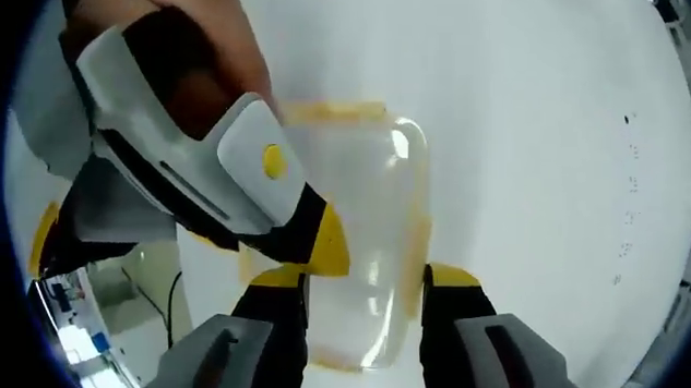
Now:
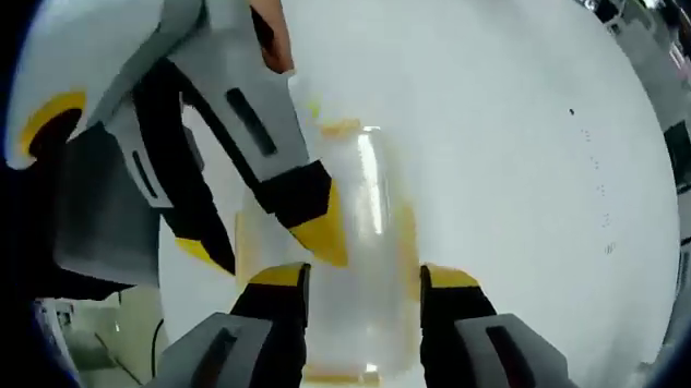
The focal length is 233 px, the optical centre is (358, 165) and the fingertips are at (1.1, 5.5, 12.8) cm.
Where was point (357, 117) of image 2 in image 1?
[382, 99]
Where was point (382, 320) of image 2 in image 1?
[387, 311]
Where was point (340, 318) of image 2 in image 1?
[345, 308]
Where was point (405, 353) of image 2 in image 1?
[408, 342]
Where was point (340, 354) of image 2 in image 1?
[343, 342]
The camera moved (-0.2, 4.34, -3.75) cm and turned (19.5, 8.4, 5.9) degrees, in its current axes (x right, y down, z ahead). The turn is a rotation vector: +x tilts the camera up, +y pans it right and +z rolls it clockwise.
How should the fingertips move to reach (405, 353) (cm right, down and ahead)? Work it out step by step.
Same point in image 1: (408, 342)
Lens distortion: large, but it has little effect on this depth
Corrected for the turn = (408, 342) rotated by (-19.5, -8.4, -5.9) degrees = (416, 500)
Parallax in y = 500 - 353 = 147 px
Pixels from centre = 500 - 165 = 335 px
Depth = (focal length * move down - pixels from centre * move ahead) / parallax = (233 * 4.34 - 335 * (-3.75)) / 147 = (1011.22 - (-1256.25)) / 147 = 2267.47 / 147 = 15.4 cm
Right of the camera ~ 4.3 cm
Down from the camera ~ 17.0 cm
From the fingertips = (right, down, depth) - fingertips = (4.3, 17.0, 15.4) - (1.1, 5.5, 12.8) = (3.2, 11.5, 2.6) cm
Between the fingers? no
